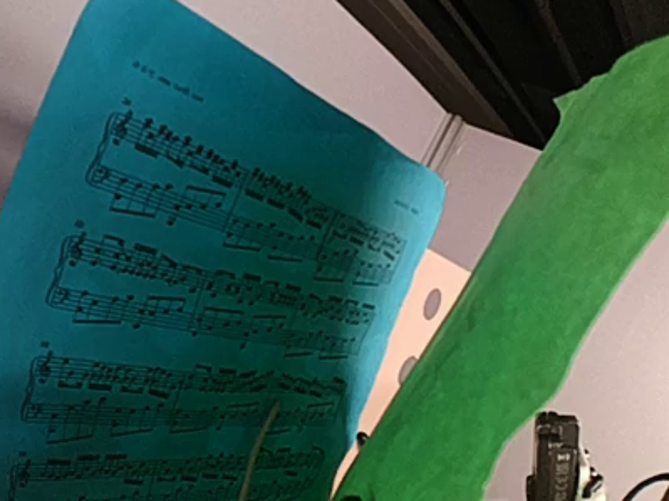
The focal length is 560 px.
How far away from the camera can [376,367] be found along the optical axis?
0.284 m

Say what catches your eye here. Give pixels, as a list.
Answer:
- green sheet (572,265)

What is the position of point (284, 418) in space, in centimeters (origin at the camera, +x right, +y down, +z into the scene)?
(-2.3, 7.6, 24.8)

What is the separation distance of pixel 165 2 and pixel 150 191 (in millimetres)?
60

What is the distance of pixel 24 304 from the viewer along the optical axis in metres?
0.156

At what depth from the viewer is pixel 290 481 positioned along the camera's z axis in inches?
10.21

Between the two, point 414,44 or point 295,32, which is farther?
point 414,44

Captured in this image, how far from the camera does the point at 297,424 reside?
25.5 cm

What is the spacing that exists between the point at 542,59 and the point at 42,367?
3.786 meters

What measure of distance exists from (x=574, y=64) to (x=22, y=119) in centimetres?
324.8

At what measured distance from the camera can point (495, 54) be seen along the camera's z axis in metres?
3.209

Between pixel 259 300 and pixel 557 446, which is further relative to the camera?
pixel 557 446

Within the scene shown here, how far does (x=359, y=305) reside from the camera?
0.865 feet

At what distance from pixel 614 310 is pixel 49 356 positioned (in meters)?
0.775

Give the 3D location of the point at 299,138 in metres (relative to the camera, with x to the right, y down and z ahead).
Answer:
(-0.013, -0.042, 0.210)

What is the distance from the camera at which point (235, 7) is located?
23.26 inches

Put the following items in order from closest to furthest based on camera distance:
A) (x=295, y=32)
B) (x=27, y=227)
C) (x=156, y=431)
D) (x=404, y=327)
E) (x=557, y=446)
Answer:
(x=27, y=227)
(x=156, y=431)
(x=557, y=446)
(x=404, y=327)
(x=295, y=32)

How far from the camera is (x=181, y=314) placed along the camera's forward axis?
201mm
